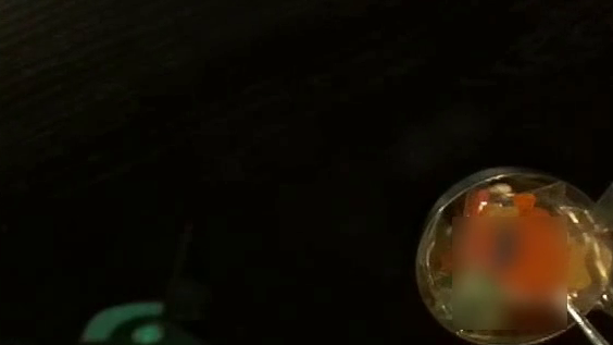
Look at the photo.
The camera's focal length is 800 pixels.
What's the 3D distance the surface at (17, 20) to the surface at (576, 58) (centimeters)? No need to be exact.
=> About 35cm.
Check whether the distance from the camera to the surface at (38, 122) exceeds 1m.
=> No.
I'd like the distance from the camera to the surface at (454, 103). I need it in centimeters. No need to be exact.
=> About 52cm.
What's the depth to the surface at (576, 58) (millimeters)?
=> About 514mm.
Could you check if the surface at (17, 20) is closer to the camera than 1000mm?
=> Yes.
